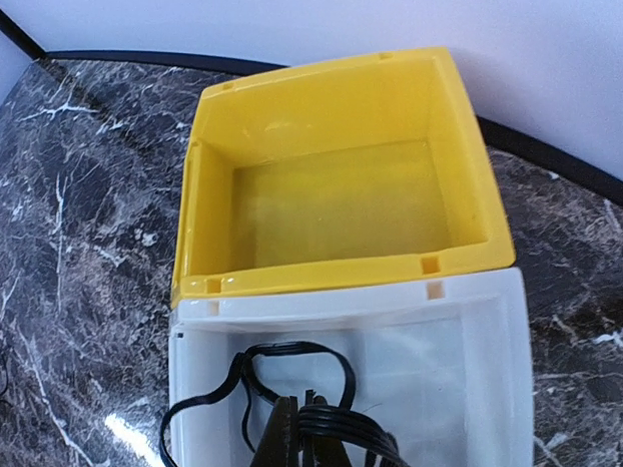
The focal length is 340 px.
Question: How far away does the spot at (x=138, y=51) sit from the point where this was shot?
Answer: 0.374 m.

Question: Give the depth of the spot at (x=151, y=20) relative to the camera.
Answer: 0.305 m.

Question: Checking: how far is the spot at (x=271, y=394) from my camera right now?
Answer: 0.190 m.

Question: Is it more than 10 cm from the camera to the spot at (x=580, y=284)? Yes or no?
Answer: Yes.

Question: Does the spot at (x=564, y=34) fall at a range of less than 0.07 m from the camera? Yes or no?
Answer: No.

